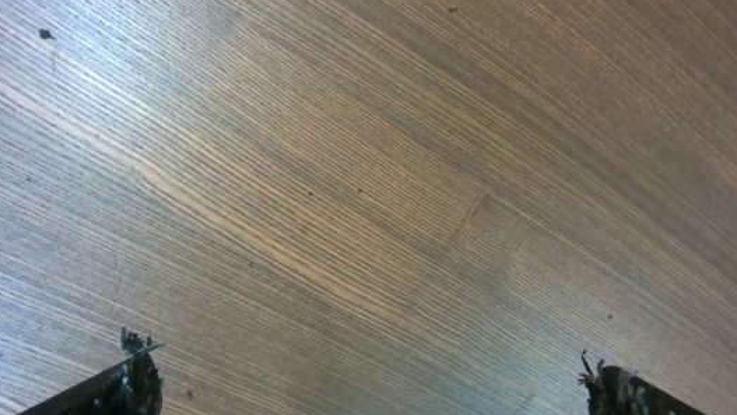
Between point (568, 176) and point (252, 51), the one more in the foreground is point (252, 51).
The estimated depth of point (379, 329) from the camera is 26.0 centimeters.
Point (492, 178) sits 26.8 centimeters from the camera.
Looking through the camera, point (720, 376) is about 31.3 centimeters away.
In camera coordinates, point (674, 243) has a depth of 29.7 centimeters.
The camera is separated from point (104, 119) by 22.6 centimeters.
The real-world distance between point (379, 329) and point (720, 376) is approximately 26.0 centimeters.
